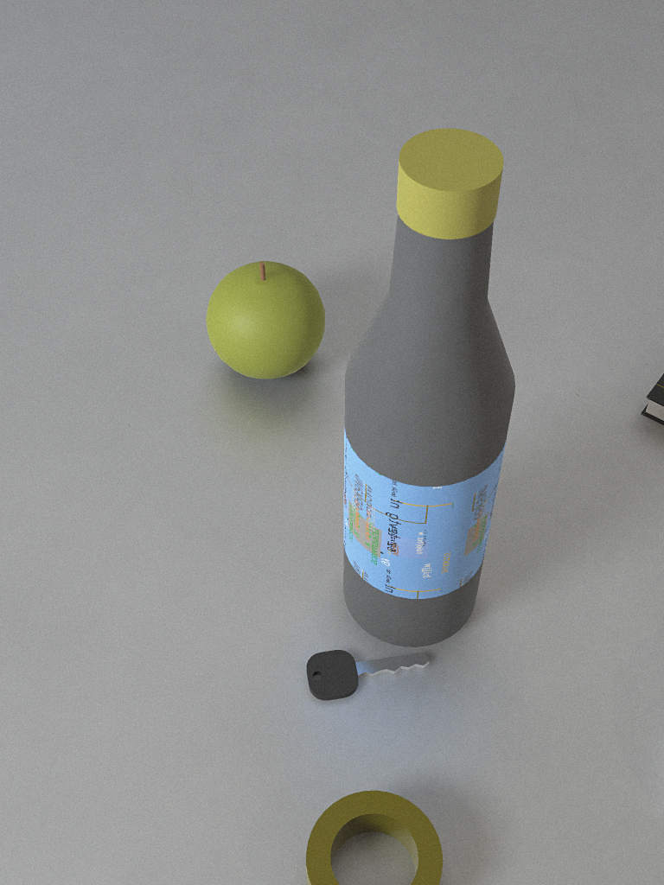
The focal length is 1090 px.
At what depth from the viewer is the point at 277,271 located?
543 mm

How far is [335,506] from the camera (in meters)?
0.519

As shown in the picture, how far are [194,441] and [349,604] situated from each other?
12.5cm

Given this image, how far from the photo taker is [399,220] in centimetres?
32.6

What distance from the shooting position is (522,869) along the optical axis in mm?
411

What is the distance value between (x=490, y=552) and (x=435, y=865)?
153 mm

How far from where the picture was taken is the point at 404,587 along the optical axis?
1.426 ft

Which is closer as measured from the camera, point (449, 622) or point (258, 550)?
point (449, 622)

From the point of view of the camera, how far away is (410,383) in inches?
13.96

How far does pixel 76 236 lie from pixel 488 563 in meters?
0.321

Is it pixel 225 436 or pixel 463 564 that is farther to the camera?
pixel 225 436

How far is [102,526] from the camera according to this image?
512mm

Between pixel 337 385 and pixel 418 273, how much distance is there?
0.242m

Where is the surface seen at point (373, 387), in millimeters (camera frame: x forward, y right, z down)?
(365, 14, -18)

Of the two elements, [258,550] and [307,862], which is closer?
[307,862]

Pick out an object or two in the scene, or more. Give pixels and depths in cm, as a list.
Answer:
- bottle (428,403): 35.7 cm

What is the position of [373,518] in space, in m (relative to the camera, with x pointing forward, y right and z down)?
(0.409, 0.015, 0.029)

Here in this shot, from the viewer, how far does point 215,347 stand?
0.550 metres
